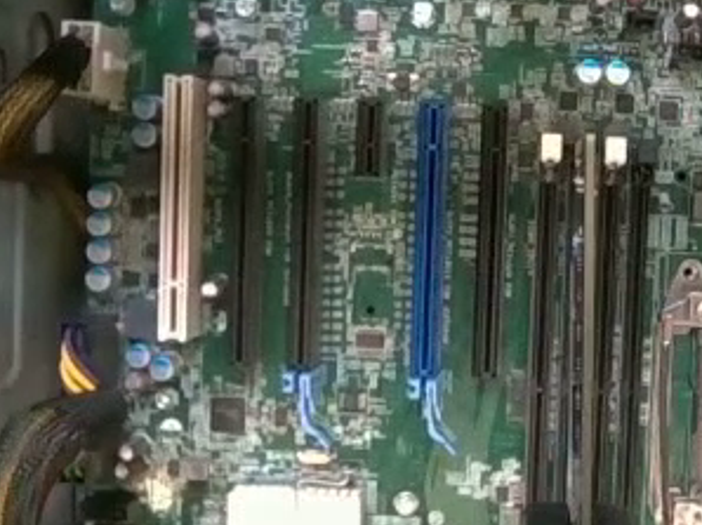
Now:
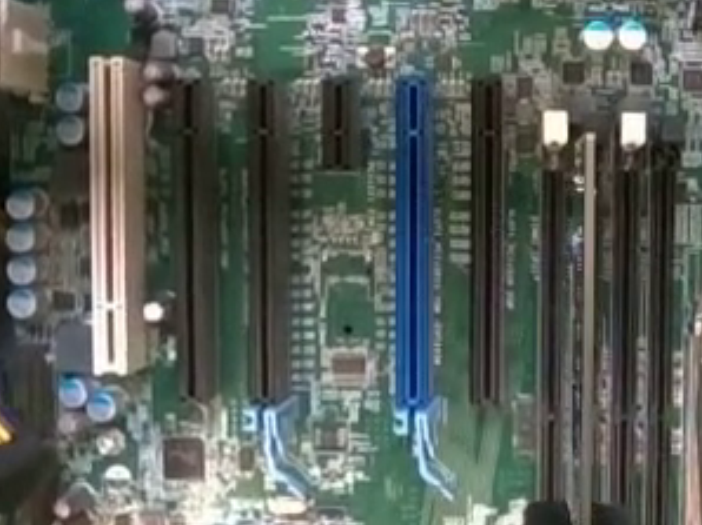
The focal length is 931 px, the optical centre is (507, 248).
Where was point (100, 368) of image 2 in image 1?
[163, 335]
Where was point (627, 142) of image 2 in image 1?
[611, 161]
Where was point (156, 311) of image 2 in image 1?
[212, 290]
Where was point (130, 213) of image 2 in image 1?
[193, 206]
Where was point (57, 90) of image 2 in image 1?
[134, 101]
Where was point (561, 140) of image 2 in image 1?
[556, 157]
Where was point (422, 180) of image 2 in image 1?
[438, 186]
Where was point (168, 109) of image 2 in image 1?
[225, 120]
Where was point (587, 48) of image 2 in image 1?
[580, 81]
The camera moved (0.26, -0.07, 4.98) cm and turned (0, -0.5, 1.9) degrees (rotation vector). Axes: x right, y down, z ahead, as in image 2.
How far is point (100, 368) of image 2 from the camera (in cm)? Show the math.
Match in image 1: (163, 335)
Lens distortion: small
With the camera's turn undone = (163, 335) rotated by (0, 0.5, -1.9) degrees = (175, 346)
Disparity in x = 175 - 100 = 75 px
Pixels from centre = 175 - 507 = -332 px
Depth = (focal length × move right - pixels from centre × move ahead) / disparity = (931 × 0.26 - (-332) × 4.98) / 75 = (242.06 - (-1653.36)) / 75 = 1895.42 / 75 = 25.3 cm
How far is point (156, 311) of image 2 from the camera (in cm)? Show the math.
Match in image 1: (212, 290)
Lens distortion: small
With the camera's turn undone = (212, 290) rotated by (0, 0.5, -1.9) degrees = (222, 299)
Disparity in x = 222 - 156 = 66 px
Pixels from centre = 222 - 507 = -285 px
Depth = (focal length × move right - pixels from centre × move ahead) / disparity = (931 × 0.26 - (-285) × 4.98) / 66 = (242.06 - (-1419.3)) / 66 = 1661.36 / 66 = 25.2 cm
